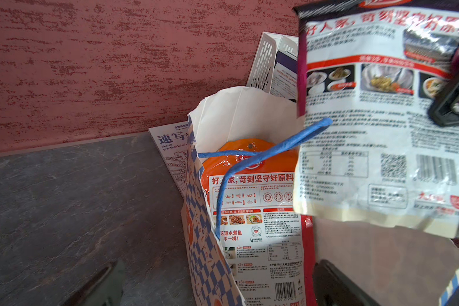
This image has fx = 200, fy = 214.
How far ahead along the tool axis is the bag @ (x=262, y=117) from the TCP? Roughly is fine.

Around 10 in forward.

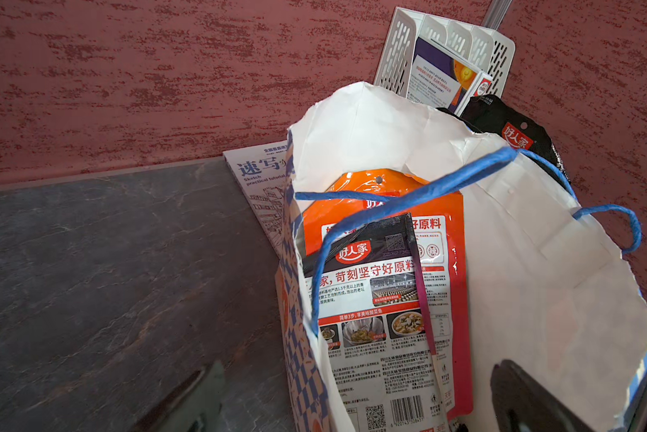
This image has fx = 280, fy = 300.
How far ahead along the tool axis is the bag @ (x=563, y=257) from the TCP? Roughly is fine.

Around 6 in forward.

